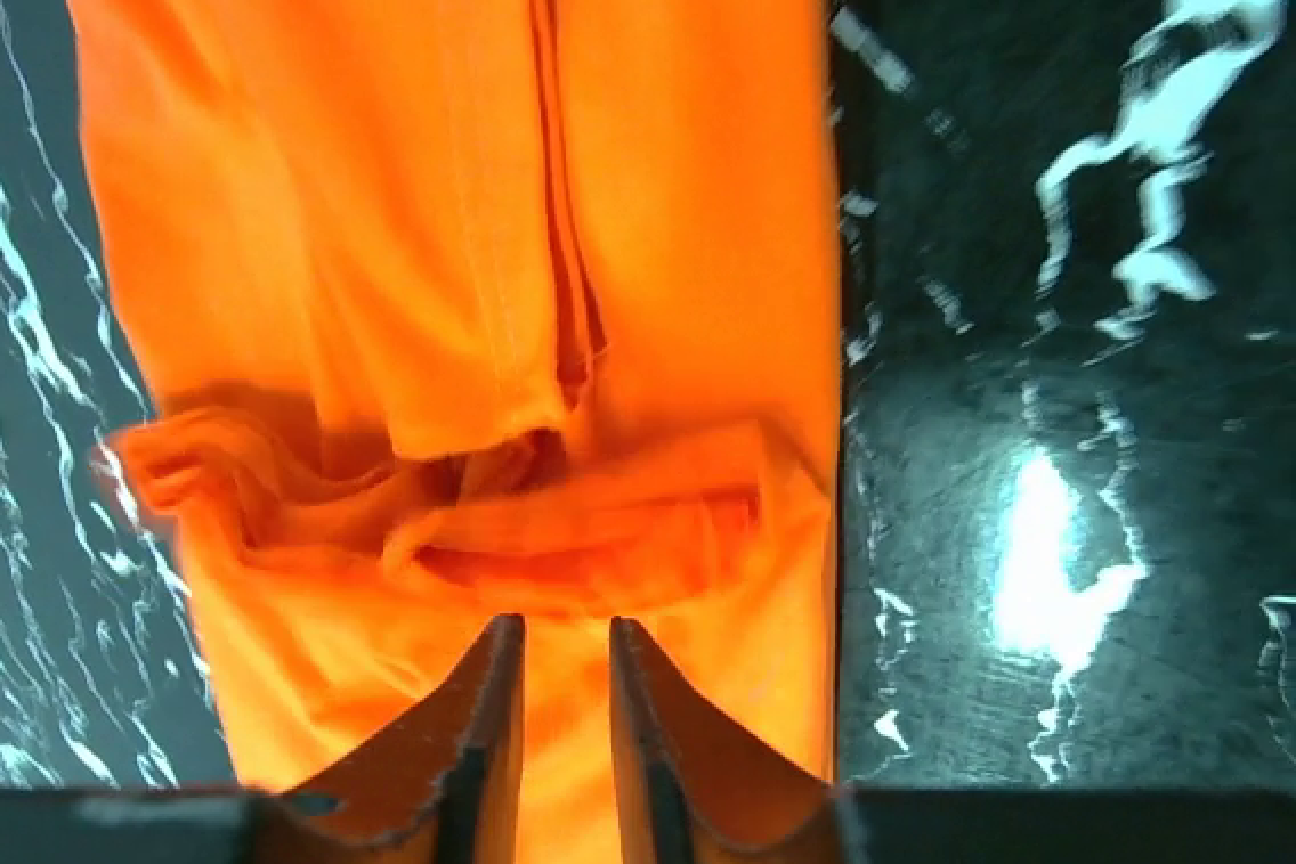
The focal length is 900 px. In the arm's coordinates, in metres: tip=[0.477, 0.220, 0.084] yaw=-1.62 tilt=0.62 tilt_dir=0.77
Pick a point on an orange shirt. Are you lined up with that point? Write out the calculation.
Orange shirt: pixel (471, 249)
Where the gripper would land if lowered vertically: (678, 511)
Offset right in the picture ≈ -0.046 m
Offset up in the picture ≈ 0.052 m
Picture right, in the arm's axes = (cos(yaw), sin(yaw)) = (cos(-1.62), sin(-1.62)) = (-0.049, -0.999)
Picture up, in the arm's axes = (-sin(yaw), cos(yaw)) = (0.999, -0.049)
Move = offset right · picture right + offset up · picture up = -0.046 · (-0.049, -0.999) + 0.052 · (0.999, -0.049) = (0.054, 0.043) m
Target = tip + move = (0.477, 0.220) + (0.054, 0.043) = (0.531, 0.263) m
Distance to move = √(0.054² + 0.043²) = 0.069 m
Lined up (within 0.02 m)? 0.069 ≥ 0.02, so no
